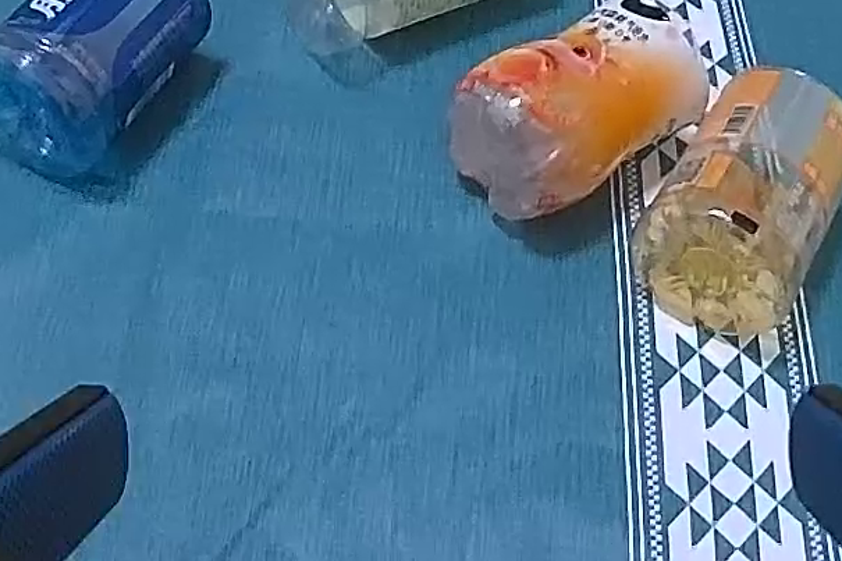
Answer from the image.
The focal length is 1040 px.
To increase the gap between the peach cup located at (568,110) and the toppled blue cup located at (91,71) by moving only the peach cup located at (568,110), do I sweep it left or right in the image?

Right.

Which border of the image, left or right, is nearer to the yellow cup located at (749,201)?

Right.

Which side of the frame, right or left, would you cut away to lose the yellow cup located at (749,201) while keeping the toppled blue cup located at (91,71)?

Right.

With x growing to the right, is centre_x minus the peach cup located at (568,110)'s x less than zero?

Yes.

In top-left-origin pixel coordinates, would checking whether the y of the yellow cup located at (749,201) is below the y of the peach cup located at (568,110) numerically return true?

No.

